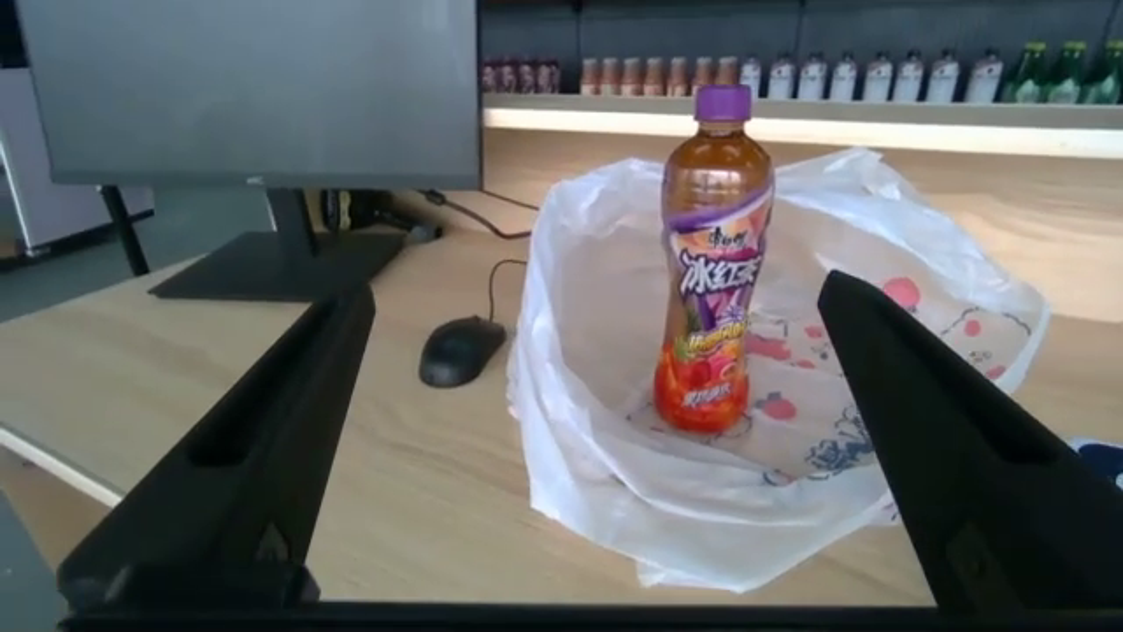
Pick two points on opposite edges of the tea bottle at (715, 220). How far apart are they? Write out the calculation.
True size ≈ 22.2 cm
Edges: (709, 434), (720, 85)
Size in pixels = √((720 − 709)² + (434 − 85)²) = 349 px
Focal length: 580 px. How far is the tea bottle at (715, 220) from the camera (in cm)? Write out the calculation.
Depth = focal length × true size / size in pixels = 580 × 22.2 / 349 = 36.9 cm
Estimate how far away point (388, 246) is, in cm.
70.9
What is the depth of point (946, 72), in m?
1.500
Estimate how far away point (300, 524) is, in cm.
8.5
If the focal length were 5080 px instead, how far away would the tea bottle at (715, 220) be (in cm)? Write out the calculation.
Depth = focal length × true size / size in pixels = 5080 × 22.2 / 349 = 323.1 cm
